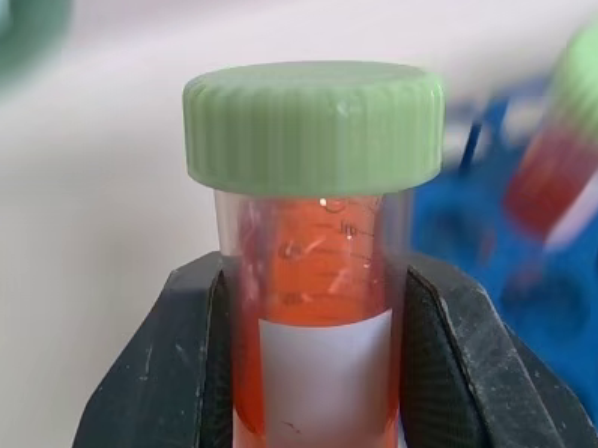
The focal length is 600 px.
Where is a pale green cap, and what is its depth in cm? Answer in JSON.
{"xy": [311, 127], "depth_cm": 6.7}
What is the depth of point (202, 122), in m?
0.074
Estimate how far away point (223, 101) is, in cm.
7.1
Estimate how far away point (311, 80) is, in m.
0.071
